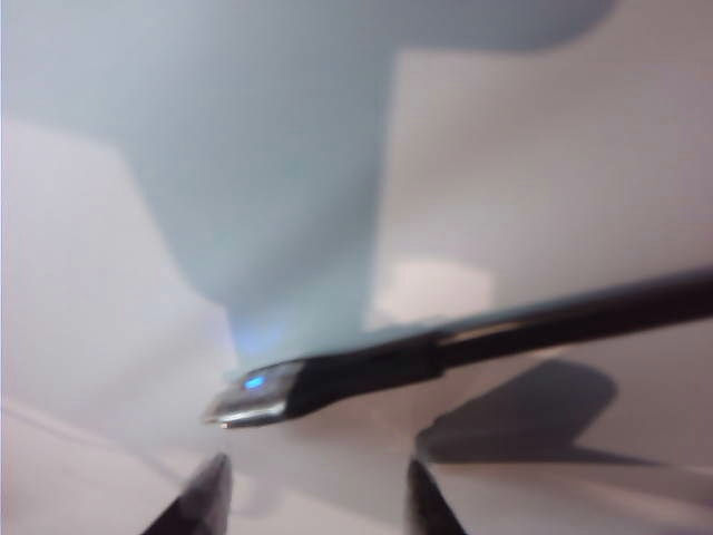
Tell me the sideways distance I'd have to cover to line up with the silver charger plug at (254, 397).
Something like 12 mm to the left.
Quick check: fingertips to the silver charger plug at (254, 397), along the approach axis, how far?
Estimated 7 mm.
